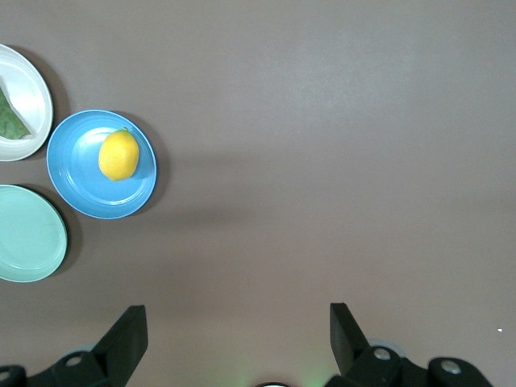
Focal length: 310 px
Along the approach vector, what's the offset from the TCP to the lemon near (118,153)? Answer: 36.7 cm.
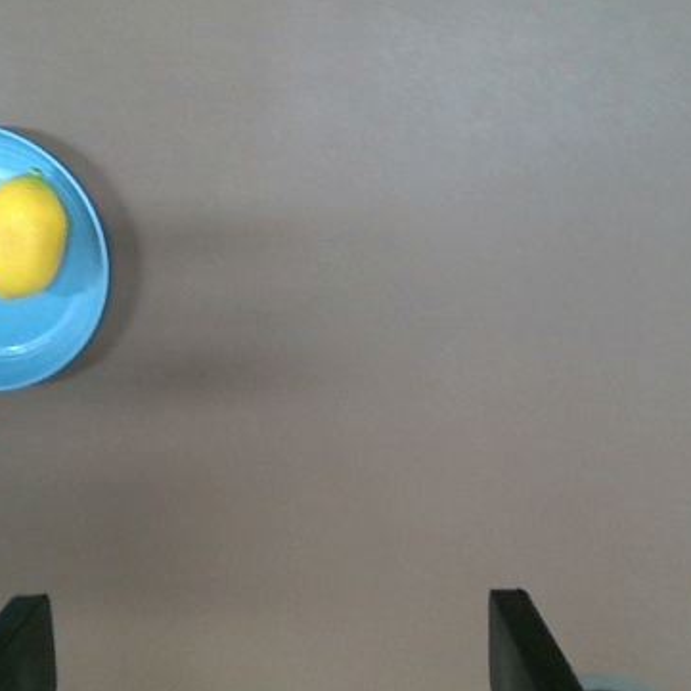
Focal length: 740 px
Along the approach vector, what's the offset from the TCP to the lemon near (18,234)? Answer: 34.8 cm.
